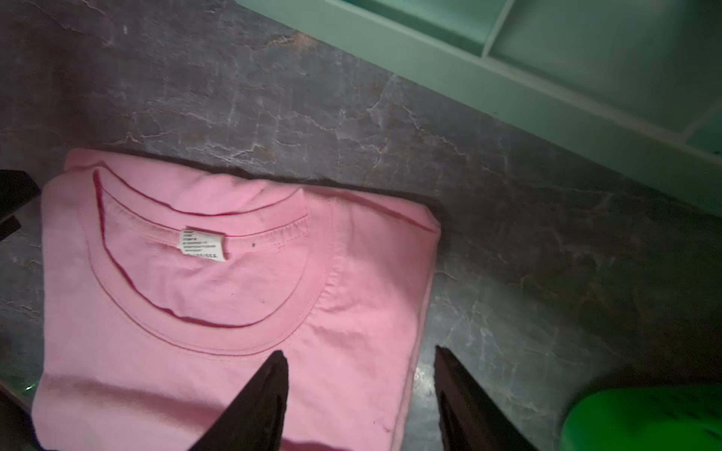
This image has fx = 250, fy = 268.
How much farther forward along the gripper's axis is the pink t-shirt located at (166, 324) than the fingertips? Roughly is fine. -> About 7cm.
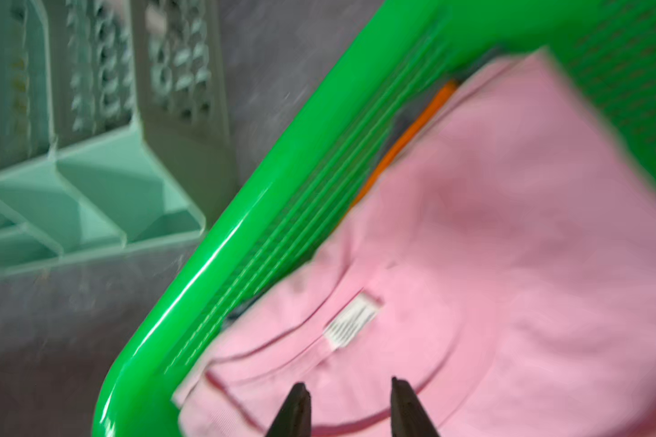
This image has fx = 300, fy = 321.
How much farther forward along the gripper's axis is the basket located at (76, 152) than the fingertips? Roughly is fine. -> About 14cm.
